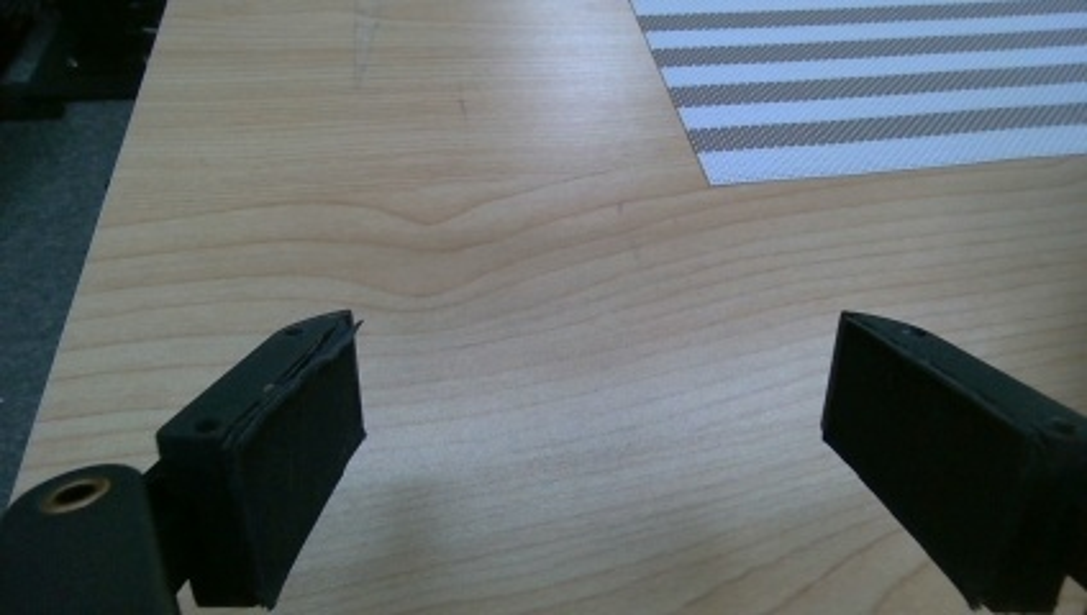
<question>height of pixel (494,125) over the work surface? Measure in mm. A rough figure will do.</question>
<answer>approx. 0 mm</answer>
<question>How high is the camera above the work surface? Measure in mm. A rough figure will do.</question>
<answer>approx. 127 mm</answer>
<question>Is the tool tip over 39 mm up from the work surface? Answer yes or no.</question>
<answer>no</answer>
